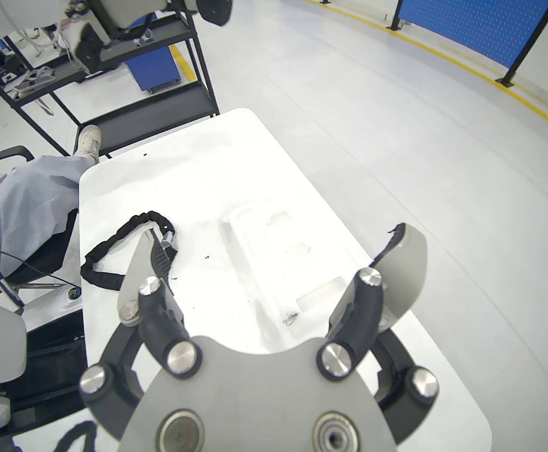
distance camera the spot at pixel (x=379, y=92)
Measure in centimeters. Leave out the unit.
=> 165
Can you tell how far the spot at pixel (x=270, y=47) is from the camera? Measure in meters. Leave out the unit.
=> 2.17
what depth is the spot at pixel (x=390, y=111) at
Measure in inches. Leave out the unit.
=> 60
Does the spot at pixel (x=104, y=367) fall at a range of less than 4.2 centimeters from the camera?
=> No
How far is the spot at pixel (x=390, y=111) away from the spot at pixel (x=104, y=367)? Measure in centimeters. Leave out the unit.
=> 199
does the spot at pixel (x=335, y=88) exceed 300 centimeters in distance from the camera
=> No
